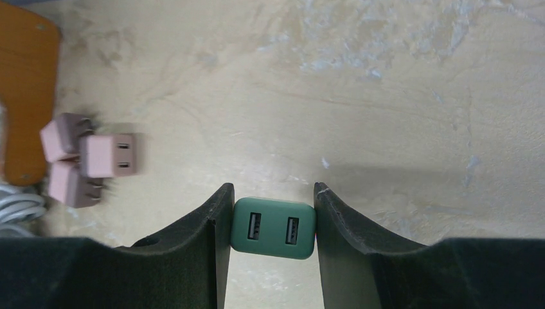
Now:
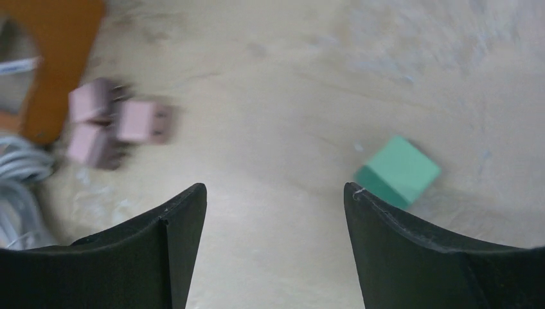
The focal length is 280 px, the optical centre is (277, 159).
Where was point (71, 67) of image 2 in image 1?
[40, 102]
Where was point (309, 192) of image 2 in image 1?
hidden
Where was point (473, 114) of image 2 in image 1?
[457, 112]
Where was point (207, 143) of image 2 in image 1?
[174, 170]
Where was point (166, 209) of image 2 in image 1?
on the gripper
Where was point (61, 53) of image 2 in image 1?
[25, 91]
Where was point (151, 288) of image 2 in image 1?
on the gripper
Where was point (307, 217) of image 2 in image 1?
hidden
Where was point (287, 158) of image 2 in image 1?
[253, 181]
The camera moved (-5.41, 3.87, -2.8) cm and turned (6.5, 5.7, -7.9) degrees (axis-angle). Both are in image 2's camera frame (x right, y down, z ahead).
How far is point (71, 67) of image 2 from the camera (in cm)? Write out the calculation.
In image 1: (40, 102)
Lens distortion: small
Without the rotation = (40, 102) rotated by (-6.5, -5.7, 7.9) degrees = (4, 95)
Parallax in x = 4 - 71 = -67 px
Pixels from centre = 4 - 277 = -273 px
Depth = (focal length · move right - pixels from centre · move ahead) / parallax = (280 · (-5.41) - (-273) · (-2.8)) / (-67) = (-1514.8 - 764.4) / (-67) = -2279.2 / (-67) = 34.0 cm
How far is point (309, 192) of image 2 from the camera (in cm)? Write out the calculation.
In image 1: hidden, so can't triangulate
Depth by eye ≈ 23.5 cm
